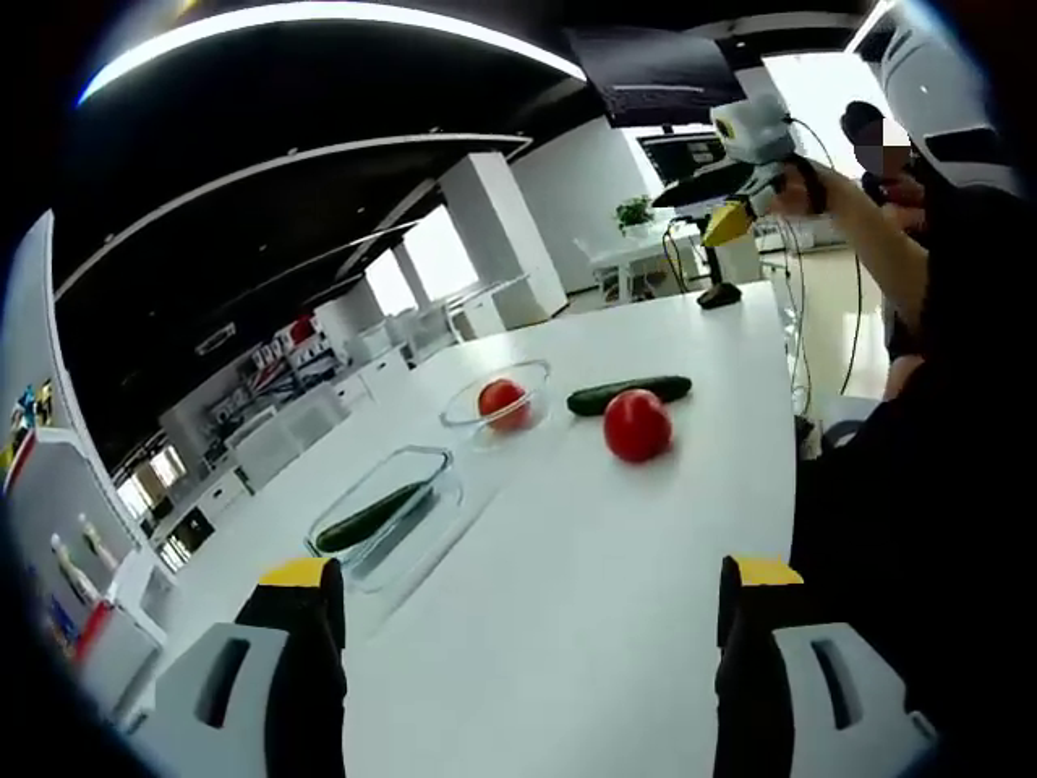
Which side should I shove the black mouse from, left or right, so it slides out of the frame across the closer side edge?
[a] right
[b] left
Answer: [b]
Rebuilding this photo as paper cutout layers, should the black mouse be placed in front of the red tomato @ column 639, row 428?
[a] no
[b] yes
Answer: [a]
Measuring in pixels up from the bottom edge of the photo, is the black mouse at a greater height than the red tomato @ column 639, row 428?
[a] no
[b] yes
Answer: [b]
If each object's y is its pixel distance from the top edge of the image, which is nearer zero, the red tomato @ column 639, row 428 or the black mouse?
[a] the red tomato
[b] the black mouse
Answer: [b]
